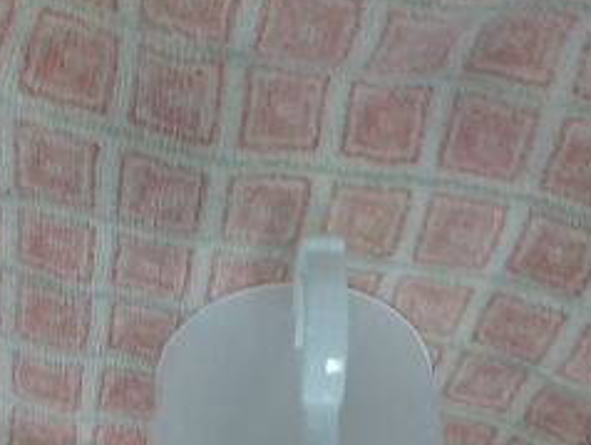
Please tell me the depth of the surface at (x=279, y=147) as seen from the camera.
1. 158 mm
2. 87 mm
1

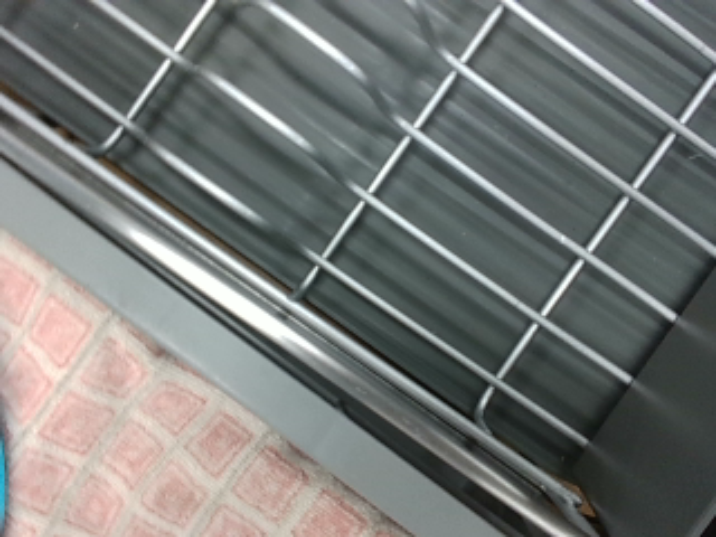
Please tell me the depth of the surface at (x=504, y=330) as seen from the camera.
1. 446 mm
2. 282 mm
2

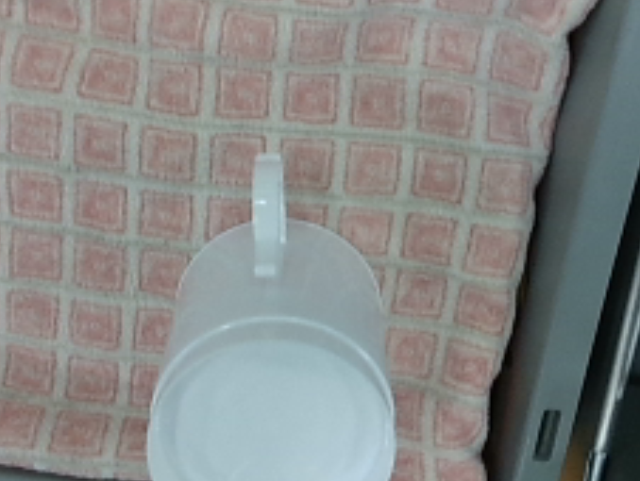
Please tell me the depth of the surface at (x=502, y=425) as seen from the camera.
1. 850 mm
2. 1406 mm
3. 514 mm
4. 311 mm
4

